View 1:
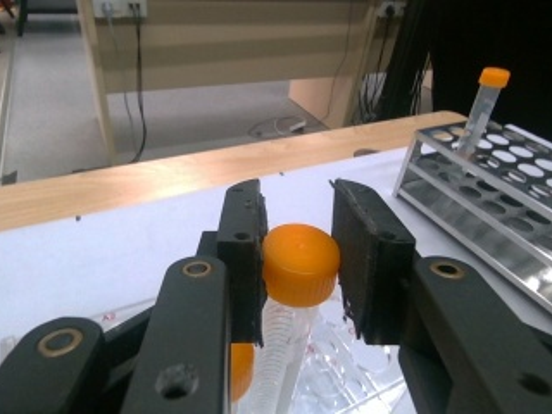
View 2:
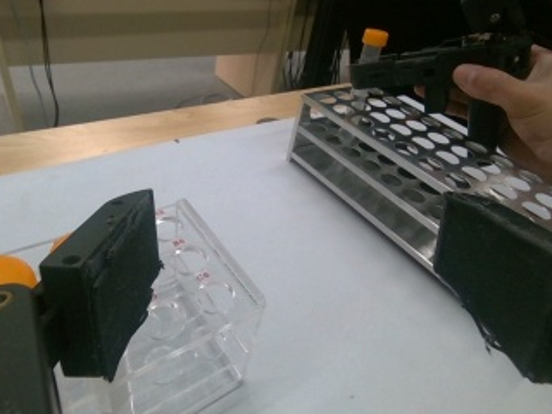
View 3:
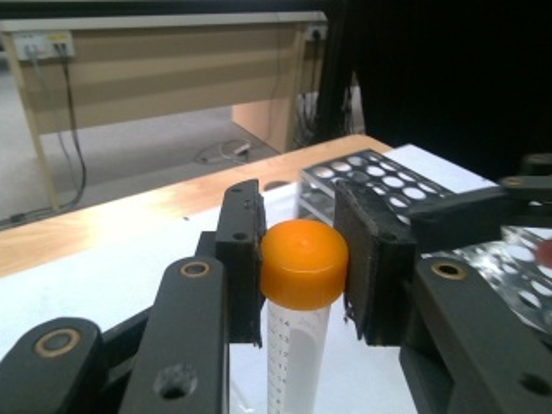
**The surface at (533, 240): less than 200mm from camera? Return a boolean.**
False

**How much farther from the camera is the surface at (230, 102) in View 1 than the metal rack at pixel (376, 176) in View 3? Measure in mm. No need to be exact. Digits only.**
1927

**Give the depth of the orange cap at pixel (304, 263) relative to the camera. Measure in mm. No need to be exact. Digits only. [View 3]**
87

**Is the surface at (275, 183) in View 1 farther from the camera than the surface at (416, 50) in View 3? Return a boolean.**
False

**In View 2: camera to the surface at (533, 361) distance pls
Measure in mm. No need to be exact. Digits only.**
70

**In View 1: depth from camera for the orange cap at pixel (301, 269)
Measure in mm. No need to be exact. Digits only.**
88

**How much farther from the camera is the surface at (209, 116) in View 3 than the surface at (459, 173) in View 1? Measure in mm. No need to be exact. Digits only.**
2157

